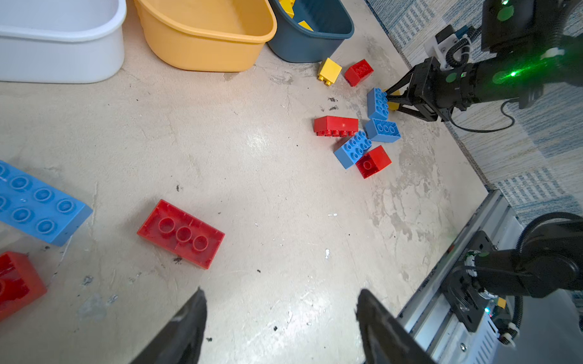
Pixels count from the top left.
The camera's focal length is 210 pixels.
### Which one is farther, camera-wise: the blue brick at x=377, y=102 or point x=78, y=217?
The blue brick at x=377, y=102

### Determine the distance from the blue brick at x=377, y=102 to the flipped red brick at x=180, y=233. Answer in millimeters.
393mm

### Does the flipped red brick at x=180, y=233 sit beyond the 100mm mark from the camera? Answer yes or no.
Yes

